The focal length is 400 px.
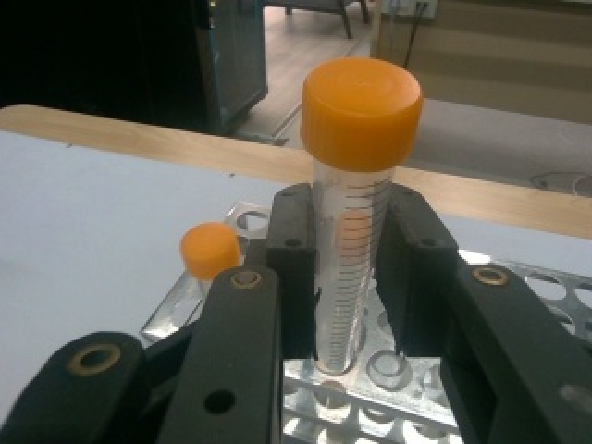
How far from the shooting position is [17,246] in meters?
0.333

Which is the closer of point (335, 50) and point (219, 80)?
point (219, 80)

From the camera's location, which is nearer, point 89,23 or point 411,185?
point 411,185

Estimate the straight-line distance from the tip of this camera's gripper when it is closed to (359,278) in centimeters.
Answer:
2.4

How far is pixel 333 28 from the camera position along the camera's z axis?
332.6cm

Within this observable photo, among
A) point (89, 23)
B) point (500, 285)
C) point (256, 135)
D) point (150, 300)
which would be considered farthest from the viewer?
point (256, 135)

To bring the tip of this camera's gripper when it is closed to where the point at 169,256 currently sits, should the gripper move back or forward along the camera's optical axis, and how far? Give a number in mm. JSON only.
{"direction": "forward", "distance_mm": 212}

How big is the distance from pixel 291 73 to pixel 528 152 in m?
1.426

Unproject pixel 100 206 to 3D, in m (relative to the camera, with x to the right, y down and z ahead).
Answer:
(-0.178, -0.014, 0.375)

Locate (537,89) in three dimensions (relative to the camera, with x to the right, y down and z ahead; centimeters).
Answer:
(78.4, -43.0, 126.1)

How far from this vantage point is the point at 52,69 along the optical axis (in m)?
1.208

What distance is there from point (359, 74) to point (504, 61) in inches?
56.85

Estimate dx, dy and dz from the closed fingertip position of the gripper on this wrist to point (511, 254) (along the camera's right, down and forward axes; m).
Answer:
(0.165, 0.020, 0.214)

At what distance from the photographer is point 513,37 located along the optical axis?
1.203 m

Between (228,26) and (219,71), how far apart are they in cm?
17.5

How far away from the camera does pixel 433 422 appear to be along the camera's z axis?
14.8 centimetres

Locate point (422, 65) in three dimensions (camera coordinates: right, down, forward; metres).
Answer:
(0.434, -0.535, 1.351)

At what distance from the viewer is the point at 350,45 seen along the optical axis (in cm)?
296.6

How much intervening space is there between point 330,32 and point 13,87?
2609 millimetres

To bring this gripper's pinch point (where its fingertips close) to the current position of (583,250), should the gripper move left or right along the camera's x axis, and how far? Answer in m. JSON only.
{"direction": "right", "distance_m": 0.231}

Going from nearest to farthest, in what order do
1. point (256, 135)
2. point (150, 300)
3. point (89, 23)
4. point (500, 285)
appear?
point (500, 285), point (150, 300), point (89, 23), point (256, 135)

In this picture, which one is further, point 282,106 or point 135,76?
point 282,106

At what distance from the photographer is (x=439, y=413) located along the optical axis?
0.488 ft

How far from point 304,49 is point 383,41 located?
168.3 cm

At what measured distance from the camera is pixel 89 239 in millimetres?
340

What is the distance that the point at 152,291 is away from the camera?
0.296 metres

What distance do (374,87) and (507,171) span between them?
73.09 inches
